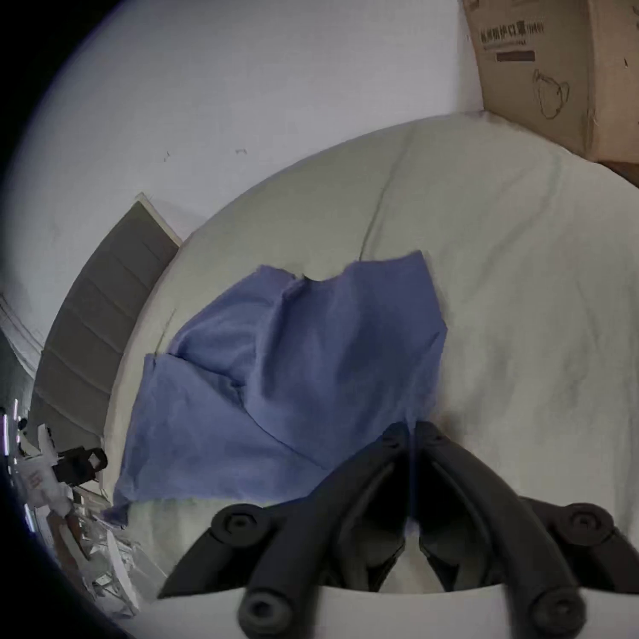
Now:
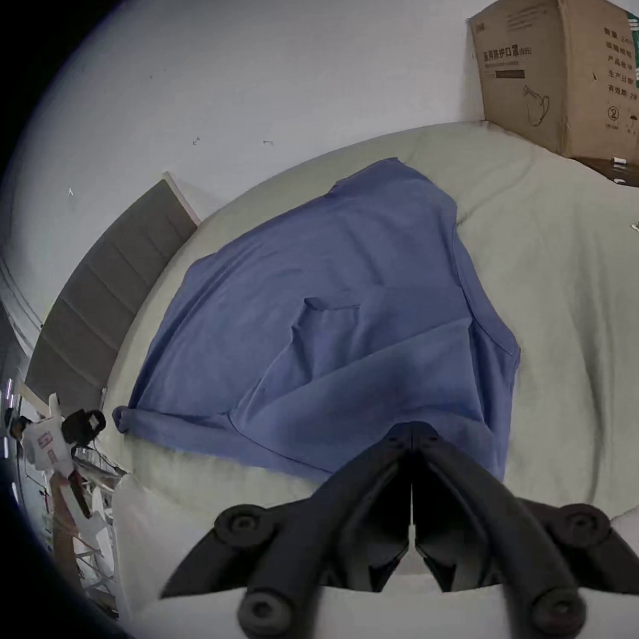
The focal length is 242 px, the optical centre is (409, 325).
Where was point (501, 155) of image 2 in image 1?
[516, 161]
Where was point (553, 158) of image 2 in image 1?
[578, 162]
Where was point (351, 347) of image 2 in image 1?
hidden
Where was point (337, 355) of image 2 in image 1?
hidden
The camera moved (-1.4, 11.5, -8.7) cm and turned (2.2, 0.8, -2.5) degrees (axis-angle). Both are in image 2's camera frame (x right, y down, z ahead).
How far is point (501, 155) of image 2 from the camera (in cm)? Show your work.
In image 1: (516, 161)
Lens distortion: too large to triangulate
Depth by eye ≈ 42.5 cm
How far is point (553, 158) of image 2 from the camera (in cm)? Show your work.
In image 1: (578, 162)
Lens distortion: too large to triangulate
Depth by eye ≈ 39.8 cm
